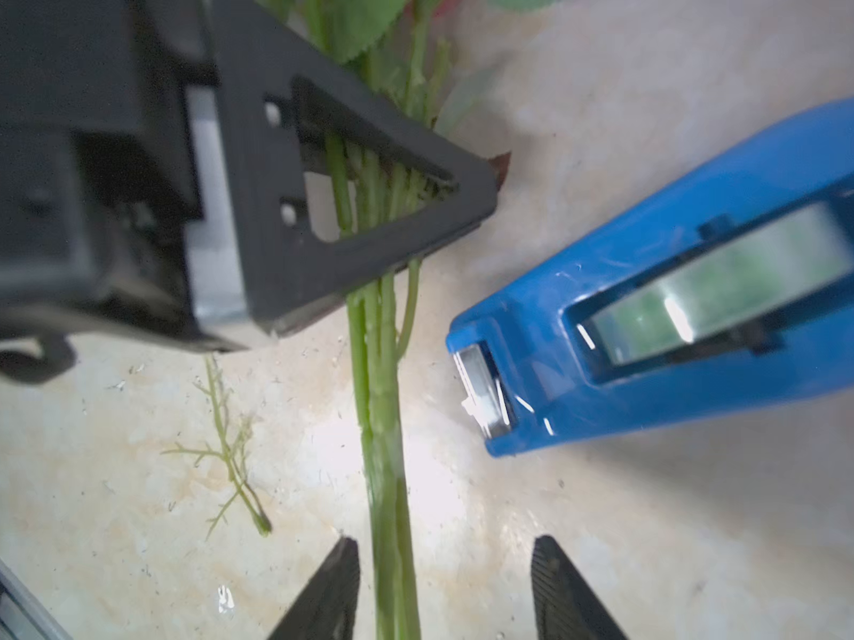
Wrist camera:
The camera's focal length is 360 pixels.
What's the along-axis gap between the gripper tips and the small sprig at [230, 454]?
84mm
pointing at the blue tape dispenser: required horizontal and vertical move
62mm right and 65mm up
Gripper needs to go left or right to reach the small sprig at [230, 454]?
Left
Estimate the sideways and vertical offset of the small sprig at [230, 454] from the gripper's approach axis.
119mm left and 55mm down
